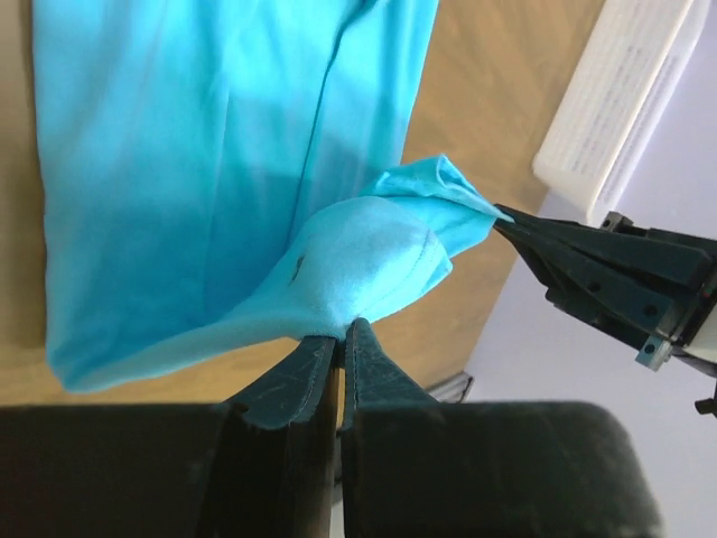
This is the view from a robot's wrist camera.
depth reading for point <44, 515>: 2.9cm
depth reading for point <674, 91>: 72.0cm
depth reading for point <205, 38>: 18.8cm
depth reading for point <699, 109>: 70.5cm
depth reading for point <243, 68>: 20.8cm
